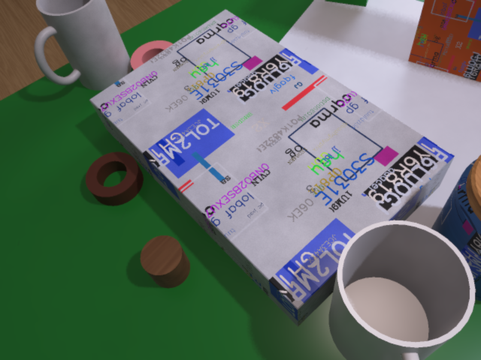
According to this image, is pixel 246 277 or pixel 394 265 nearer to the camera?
pixel 394 265

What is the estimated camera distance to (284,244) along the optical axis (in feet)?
1.177

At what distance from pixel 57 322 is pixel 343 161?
295mm

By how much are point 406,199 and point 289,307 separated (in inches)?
5.14

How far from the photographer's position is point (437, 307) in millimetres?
334

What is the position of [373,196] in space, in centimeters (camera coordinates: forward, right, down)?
(37.2, 11.1, 1.4)

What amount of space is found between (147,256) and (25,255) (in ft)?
0.472

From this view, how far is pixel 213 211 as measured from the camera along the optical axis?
15.04 inches

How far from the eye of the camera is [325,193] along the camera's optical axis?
37.9 cm

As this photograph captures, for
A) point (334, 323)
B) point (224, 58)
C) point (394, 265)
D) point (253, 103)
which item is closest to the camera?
point (334, 323)

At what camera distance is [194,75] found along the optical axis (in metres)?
0.473

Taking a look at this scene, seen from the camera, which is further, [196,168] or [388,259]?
[196,168]

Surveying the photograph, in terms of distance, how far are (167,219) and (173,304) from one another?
0.287 feet

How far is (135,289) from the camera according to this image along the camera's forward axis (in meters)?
0.409

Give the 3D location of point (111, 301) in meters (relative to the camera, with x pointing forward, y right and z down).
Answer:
(0.406, -0.118, 0.112)

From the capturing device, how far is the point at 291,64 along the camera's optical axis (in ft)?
1.525

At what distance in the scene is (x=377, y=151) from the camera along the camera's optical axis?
1.297ft
